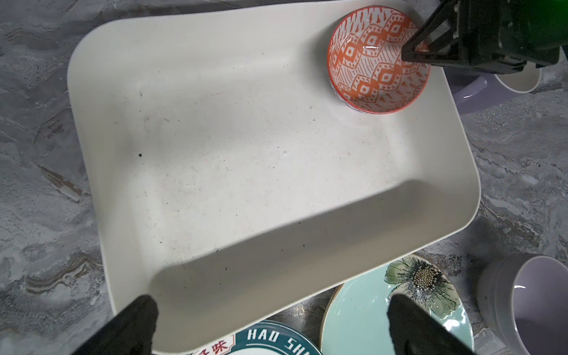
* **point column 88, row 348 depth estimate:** 6.6 cm
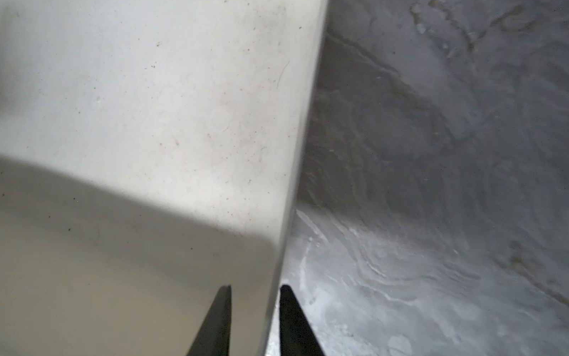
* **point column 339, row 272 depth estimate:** 14.7 cm
